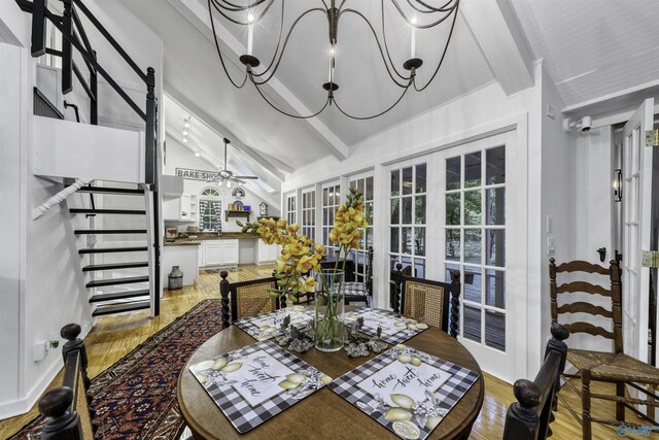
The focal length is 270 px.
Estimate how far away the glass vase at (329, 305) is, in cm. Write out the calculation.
Endpoints: (328, 269), (329, 352)
True span ~ 35.0 cm
Span in the image = sqrt((329 - 328)**2 + (352 - 269)**2) = 83 px
Distance from the camera = focal length * true span / span in the image = 270 * 35.0 / 83 = 113.9 cm
